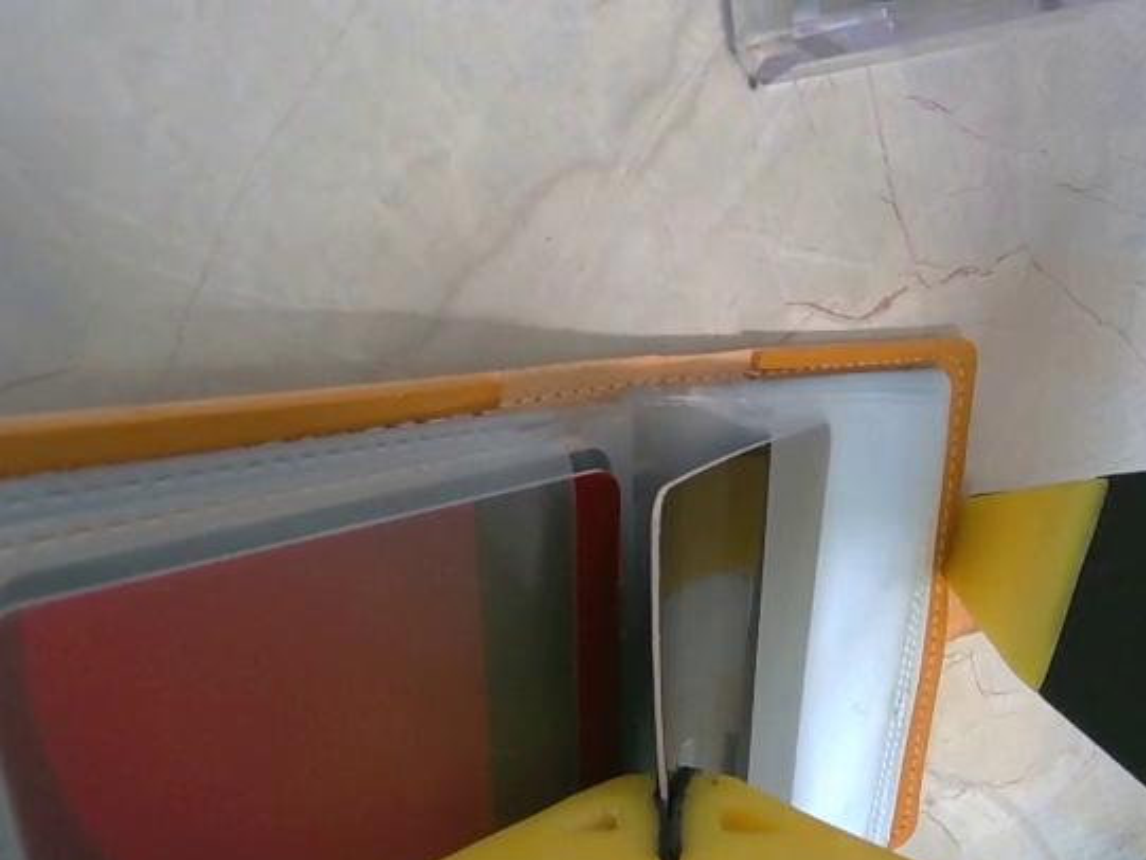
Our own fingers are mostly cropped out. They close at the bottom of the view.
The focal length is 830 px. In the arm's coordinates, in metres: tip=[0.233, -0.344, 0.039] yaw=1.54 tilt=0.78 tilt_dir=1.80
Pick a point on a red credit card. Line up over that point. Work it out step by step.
Red credit card: at (276, 721)
Spot straight below the gripper: (571, 759)
Gap right in the image ≈ -0.034 m
Gap up in the image ≈ 0.019 m
Image right, in the arm's axes = (cos(yaw), sin(yaw)) = (cos(1.54), sin(1.54)) = (0.031, 1.000)
Image up, in the arm's axes = (-sin(yaw), cos(yaw)) = (-1.000, 0.031)
Move = gap right × image right + gap up × image up = -0.034 × (0.031, 1.000) + 0.019 × (-1.000, 0.031) = (-0.020, -0.033) m
Goal = tip + move = (0.233, -0.344) + (-0.020, -0.033) = (0.213, -0.377) m
Length of the move = √((-0.020)² + (-0.033)²) = 0.039 m
Lined up before moving (within 0.02 m)? 0.039 ≥ 0.02, so no
